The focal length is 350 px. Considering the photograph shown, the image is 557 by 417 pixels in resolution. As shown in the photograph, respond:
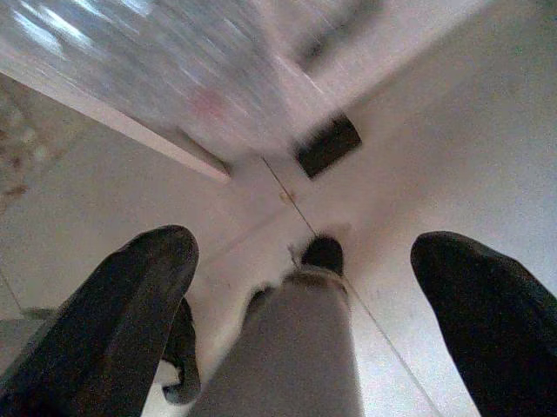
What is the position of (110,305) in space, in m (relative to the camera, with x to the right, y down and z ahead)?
(-0.031, 0.019, 0.065)

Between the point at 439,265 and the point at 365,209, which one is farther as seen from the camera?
the point at 365,209

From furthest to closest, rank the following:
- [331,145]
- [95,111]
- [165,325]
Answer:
[331,145] > [95,111] > [165,325]

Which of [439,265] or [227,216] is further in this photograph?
[227,216]

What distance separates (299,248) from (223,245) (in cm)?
13.9

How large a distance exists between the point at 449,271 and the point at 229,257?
1.880 feet

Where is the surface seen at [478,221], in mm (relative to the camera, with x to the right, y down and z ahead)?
(329, 29, 583)

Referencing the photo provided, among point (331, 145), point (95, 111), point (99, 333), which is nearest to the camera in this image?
point (99, 333)

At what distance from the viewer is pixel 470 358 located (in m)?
0.077

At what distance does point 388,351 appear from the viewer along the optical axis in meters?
0.596

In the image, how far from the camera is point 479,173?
58.4cm

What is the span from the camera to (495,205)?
580 mm

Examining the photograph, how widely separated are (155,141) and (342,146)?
334 millimetres

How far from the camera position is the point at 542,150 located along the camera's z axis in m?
0.573

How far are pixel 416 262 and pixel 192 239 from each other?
0.067m

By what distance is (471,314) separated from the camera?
3.08 inches

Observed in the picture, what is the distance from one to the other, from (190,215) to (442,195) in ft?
1.451

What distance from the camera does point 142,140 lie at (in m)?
0.320

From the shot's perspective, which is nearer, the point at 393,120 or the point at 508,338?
the point at 508,338

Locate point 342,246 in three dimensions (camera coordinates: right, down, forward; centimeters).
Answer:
(10.9, 7.2, 61.0)

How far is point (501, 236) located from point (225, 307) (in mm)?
485

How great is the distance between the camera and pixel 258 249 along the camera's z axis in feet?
2.070

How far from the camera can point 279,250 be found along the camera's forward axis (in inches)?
24.64
